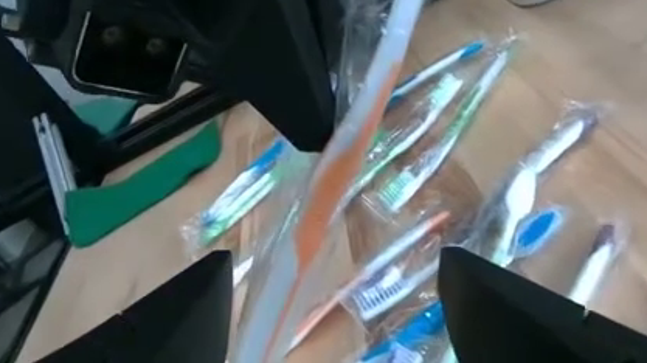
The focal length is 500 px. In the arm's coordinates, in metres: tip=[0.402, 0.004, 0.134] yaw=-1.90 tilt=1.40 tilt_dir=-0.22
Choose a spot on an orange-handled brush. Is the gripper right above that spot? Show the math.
Orange-handled brush: at (352, 148)
Going straight down, the gripper lands: below the picture
Gap right in the picture ≈ 0.011 m
Gap up in the picture ≈ 0.017 m
Picture right, in the arm's axes = (cos(yaw), sin(yaw)) = (cos(-1.90), sin(-1.90)) = (-0.323, -0.946)
Picture up, in the arm's axes = (-sin(yaw), cos(yaw)) = (0.946, -0.323)
Move = gap right * picture right + gap up * picture up = 0.011 * (-0.323, -0.946) + 0.017 * (0.946, -0.323) = (0.013, -0.016) m
Goal = tip + move = (0.402, 0.004) + (0.013, -0.016) = (0.415, -0.012) m
Distance to move = sqrt(0.013^2 + (-0.016)^2) = 0.021 m
Lined up (within 0.02 m)? 0.021 >= 0.02, so no
